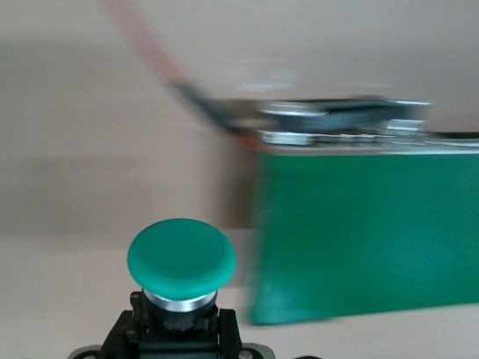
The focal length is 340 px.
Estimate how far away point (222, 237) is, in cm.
13.0
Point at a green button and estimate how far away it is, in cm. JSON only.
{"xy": [182, 259], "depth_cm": 12.1}
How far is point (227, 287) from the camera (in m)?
0.347
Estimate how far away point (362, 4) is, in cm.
24.0
